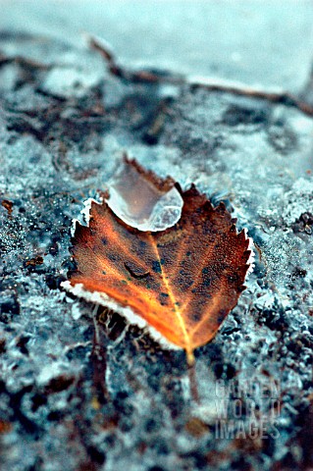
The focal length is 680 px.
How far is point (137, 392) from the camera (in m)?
0.12
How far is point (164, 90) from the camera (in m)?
0.17
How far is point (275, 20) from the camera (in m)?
0.19
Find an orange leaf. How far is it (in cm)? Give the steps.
Position in the image: (165, 269)
Endpoints: (73, 253), (243, 281)
Apparent span = √((243 - 73)² + (281 - 253)²) = 172 px
Physical span ≈ 3.3 cm
Distance from the camera = focal length · physical span / apparent span = 680 · 3.3 / 172 = 13.0 cm
